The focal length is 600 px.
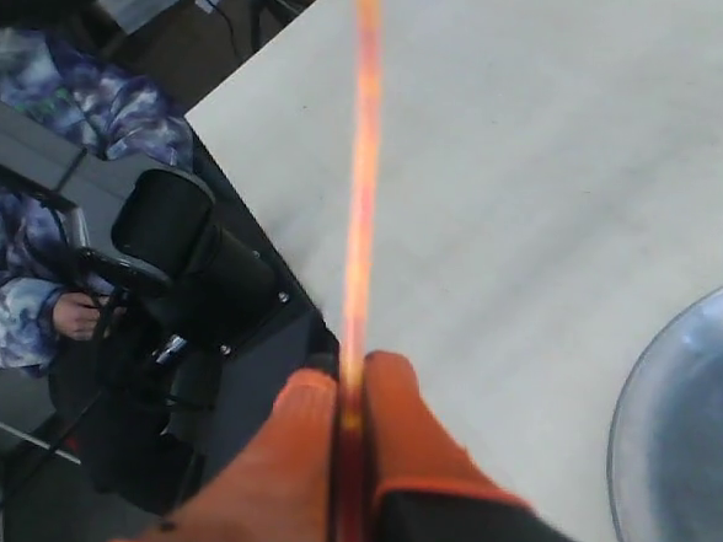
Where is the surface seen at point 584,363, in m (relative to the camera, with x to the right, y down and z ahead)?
(0.148, 0.061, 0.411)

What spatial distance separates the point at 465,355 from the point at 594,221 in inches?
5.55

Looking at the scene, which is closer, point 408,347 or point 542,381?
point 542,381

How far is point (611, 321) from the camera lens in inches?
16.38

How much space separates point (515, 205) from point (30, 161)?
0.373 m

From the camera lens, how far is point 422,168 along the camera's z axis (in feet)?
1.942

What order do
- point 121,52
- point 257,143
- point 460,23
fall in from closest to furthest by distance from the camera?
point 460,23, point 257,143, point 121,52

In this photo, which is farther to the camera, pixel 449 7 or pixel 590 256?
pixel 449 7

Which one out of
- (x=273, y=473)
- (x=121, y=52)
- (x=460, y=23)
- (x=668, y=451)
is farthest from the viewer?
(x=121, y=52)

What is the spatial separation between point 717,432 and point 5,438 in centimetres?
231.2

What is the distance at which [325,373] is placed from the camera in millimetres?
104

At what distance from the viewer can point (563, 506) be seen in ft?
1.228

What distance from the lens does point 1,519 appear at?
6.745 feet

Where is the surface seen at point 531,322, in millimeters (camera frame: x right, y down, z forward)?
(124, 37, 446)

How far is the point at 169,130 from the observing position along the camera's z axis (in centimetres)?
128.9

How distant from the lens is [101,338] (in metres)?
0.545

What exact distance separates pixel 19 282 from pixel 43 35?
0.553m

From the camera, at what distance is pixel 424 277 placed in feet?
1.703

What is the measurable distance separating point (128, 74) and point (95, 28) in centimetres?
64.3

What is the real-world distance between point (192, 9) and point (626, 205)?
6.223 feet

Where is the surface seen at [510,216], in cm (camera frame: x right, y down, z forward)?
(12.4, -4.5, 50.5)

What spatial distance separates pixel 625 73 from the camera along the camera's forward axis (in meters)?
0.522

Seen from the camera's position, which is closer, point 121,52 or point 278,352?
point 278,352
